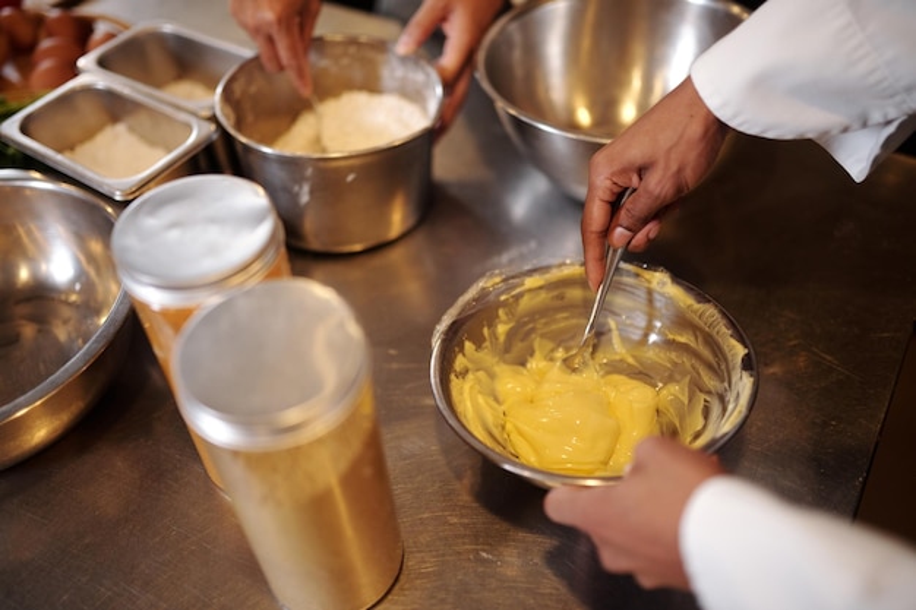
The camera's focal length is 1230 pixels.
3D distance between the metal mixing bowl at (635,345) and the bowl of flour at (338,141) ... 33.6cm
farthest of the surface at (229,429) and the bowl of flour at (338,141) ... the bowl of flour at (338,141)
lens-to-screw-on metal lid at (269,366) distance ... 62.3cm
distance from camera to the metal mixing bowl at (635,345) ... 88.3cm
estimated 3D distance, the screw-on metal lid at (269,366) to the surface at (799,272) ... 50.2cm
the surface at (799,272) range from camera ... 96.5cm
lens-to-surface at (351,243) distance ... 99.3cm
